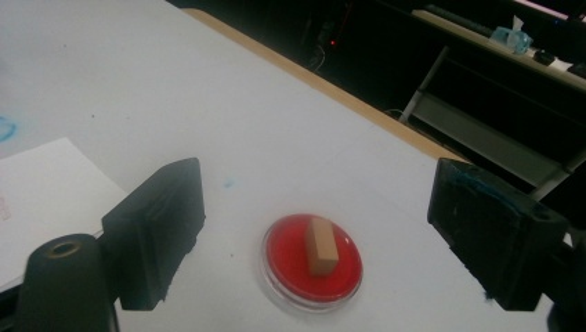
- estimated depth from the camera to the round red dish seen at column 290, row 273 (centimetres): 20.9
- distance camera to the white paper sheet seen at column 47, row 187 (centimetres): 22.3
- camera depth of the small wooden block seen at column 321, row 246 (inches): 8.1
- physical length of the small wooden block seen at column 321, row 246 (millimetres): 41
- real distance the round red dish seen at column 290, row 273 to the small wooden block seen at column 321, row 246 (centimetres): 2.9
